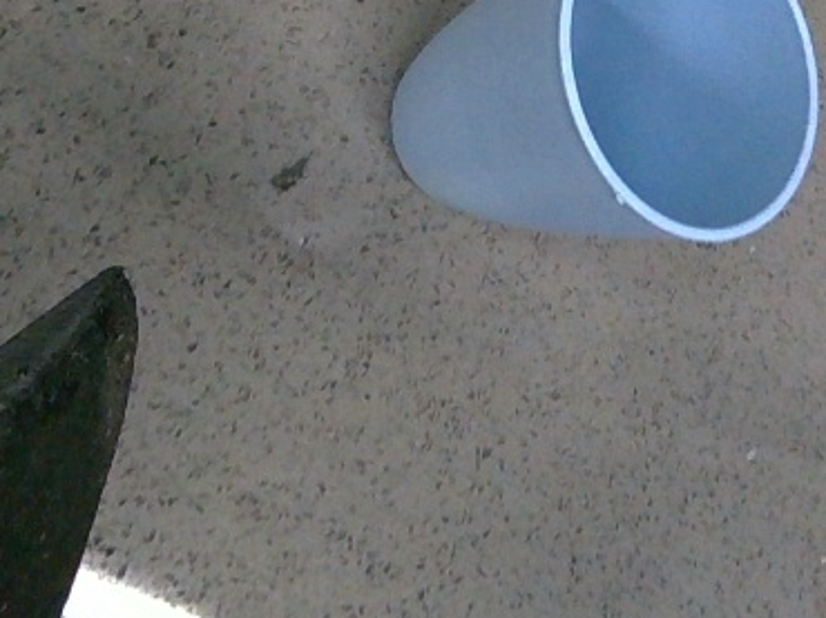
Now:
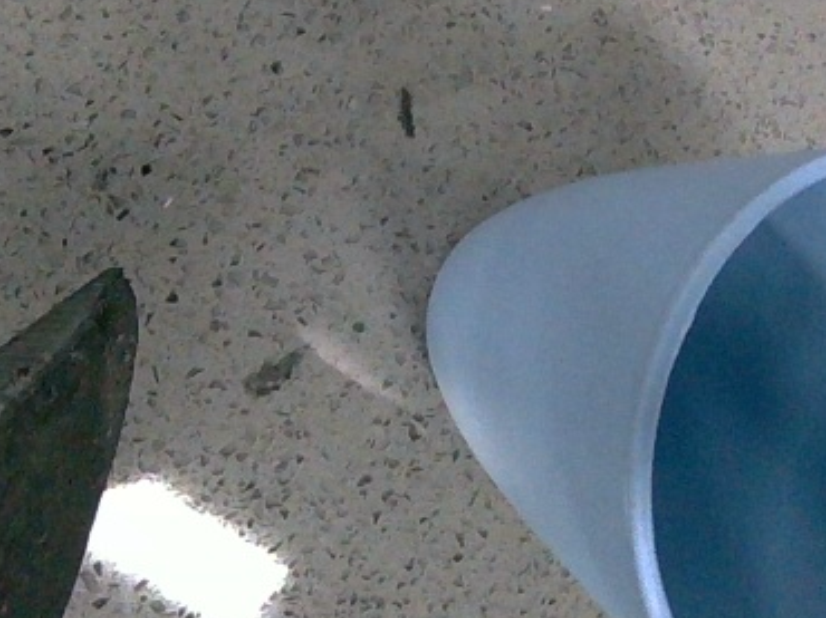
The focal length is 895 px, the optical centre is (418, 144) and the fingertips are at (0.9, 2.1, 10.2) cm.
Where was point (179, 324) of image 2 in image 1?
[220, 141]
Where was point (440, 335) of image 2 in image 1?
[404, 138]
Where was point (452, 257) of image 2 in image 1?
[401, 85]
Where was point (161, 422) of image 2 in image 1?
[217, 213]
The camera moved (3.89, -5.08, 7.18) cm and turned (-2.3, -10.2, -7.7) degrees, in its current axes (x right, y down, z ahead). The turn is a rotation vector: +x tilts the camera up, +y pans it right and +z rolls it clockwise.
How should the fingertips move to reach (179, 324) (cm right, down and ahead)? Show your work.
Match in image 1: (220, 141)
Lens distortion: small
Without the rotation = (220, 141) rotated by (2.3, 10.2, 7.7) degrees = (386, 90)
Disparity in y = 90 - 324 = -234 px
Pixels from centre = 90 - 144 = -54 px
Depth = (focal length · move down - pixels from centre · move ahead) / disparity = (895 · (-5.08) - (-54) · 7.18) / (-234) = (-4546.6 - (-387.72)) / (-234) = -4158.88 / (-234) = 17.8 cm
Right of the camera = (x - centre x) · depth / focal length = (179 - 418) · 17.8 / 895 = -4.8 cm
Down from the camera = (y - centre y) · depth / focal length = (324 - 144) · 17.8 / 895 = 3.6 cm
From the fingertips = (right, down, depth) - fingertips = (-4.8, 3.6, 17.8) - (0.9, 2.1, 10.2) = (-5.7, 1.5, 7.6) cm
Is that point where the fingertips would close? no
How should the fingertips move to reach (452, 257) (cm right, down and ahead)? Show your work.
Match in image 1: (401, 85)
Lens distortion: small
Without the rotation = (401, 85) rotated by (2.3, 10.2, 7.7) degrees = (572, 57)
Disparity in y = 57 - 257 = -200 px
Pixels from centre = 57 - 144 = -87 px
Depth = (focal length · move down - pixels from centre · move ahead) / disparity = (895 · (-5.08) - (-87) · 7.18) / (-200) = (-4546.6 - (-624.66)) / (-200) = -3921.94 / (-200) = 19.6 cm
Right of the camera = (x - centre x) · depth / focal length = (452 - 418) · 19.6 / 895 = 0.7 cm
Down from the camera = (y - centre y) · depth / focal length = (257 - 144) · 19.6 / 895 = 2.5 cm
From the fingertips = (right, down, depth) - fingertips = (0.7, 2.5, 19.6) - (0.9, 2.1, 10.2) = (-0.2, 0.4, 9.4) cm
Is that point where the fingertips would close? no
